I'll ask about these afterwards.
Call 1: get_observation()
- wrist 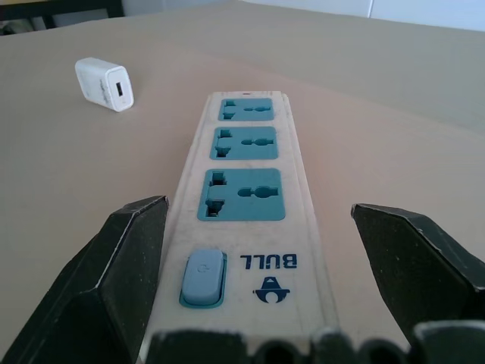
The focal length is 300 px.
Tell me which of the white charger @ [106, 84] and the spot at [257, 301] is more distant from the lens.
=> The white charger @ [106, 84].
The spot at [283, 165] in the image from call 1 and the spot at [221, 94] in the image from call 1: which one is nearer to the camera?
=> The spot at [283, 165] in the image from call 1.
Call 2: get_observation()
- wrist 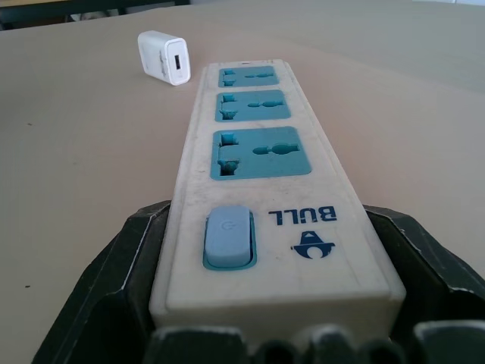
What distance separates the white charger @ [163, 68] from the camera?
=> 10.6in.
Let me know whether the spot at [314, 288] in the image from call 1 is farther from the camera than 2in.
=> Yep.
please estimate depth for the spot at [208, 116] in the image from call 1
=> 7.0in.
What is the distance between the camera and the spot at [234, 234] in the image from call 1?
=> 4.1in.
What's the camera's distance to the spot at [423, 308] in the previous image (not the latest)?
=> 2.7in.
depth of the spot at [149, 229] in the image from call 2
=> 2.8in.
